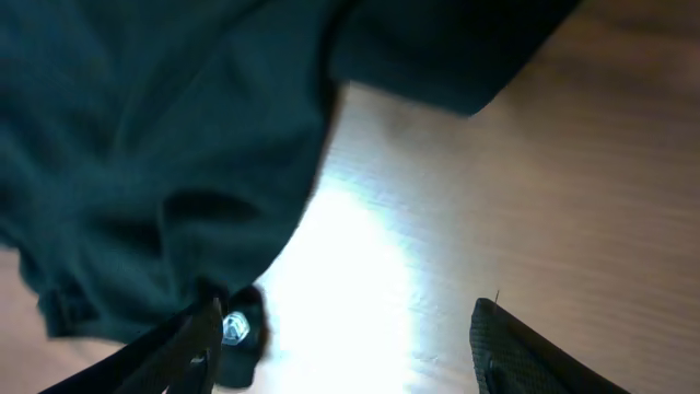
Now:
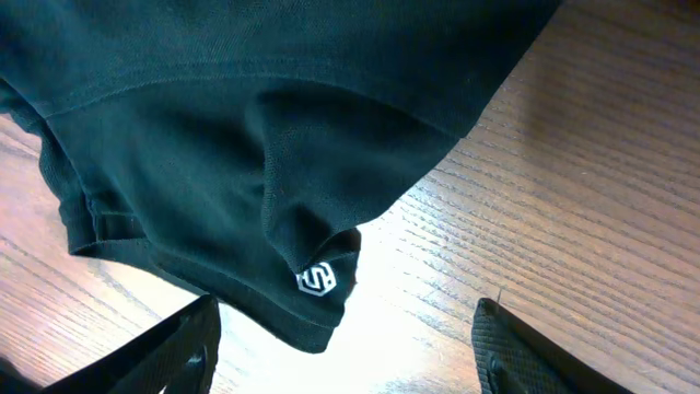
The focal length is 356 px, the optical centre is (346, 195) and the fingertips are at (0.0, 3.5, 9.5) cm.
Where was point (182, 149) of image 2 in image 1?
[116, 247]
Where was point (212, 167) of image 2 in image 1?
[137, 258]
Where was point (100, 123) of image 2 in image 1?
[59, 237]
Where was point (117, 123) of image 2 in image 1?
[71, 235]
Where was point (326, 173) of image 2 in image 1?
[214, 250]
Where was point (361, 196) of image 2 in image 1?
[243, 262]
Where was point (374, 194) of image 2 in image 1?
[252, 259]
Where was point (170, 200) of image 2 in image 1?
[114, 285]
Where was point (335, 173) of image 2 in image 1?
[220, 249]
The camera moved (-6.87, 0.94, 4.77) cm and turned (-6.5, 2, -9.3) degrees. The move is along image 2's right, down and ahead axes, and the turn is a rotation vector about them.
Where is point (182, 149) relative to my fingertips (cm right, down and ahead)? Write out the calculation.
In image 1: (116, 247)
Lens distortion: small
Without the rotation = (116, 247) rotated by (6.5, -2, 9.3) degrees = (97, 168)
Parallax in x = 97 - 182 = -85 px
Pixels from centre = 97 - 346 = -249 px
Depth = (focal length × move right - pixels from centre × move ahead) / parallax = (356 × (-6.87) - (-249) × 4.77) / (-85) = (-2445.72 - (-1187.73)) / (-85) = -1257.99 / (-85) = 14.8 cm
Right of the camera = (x - centre x) × depth / focal length = (182 - 346) × 14.8 / 356 = -6.8 cm
Down from the camera = (y - centre y) × depth / focal length = (149 - 195) × 14.8 / 356 = -1.9 cm
Offset = (right, down, depth) - fingertips = (-6.8, -1.9, 14.8) - (0.0, 3.5, 9.5) = (-6.8, -5.4, 5.3) cm
If I closed now, would that point be between the fingertips? no
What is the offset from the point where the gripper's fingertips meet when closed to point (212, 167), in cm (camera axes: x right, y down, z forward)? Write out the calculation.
In image 1: (137, 258)
Lens distortion: small
Without the rotation = (137, 258) rotated by (6.5, -2, 9.3) degrees = (117, 182)
Parallax in x = 117 - 212 = -95 px
Pixels from centre = 117 - 346 = -229 px
Depth = (focal length × move right - pixels from centre × move ahead) / parallax = (356 × (-6.87) - (-229) × 4.77) / (-95) = (-2445.72 - (-1092.33)) / (-95) = -1353.39 / (-95) = 14.2 cm
Right of the camera = (x - centre x) × depth / focal length = (212 - 346) × 14.2 / 356 = -5.3 cm
Down from the camera = (y - centre y) × depth / focal length = (167 - 195) × 14.2 / 356 = -1.1 cm
Offset = (right, down, depth) - fingertips = (-5.3, -1.1, 14.2) - (0.0, 3.5, 9.5) = (-5.3, -4.6, 4.7) cm
If I closed now, would that point be between the fingertips? no
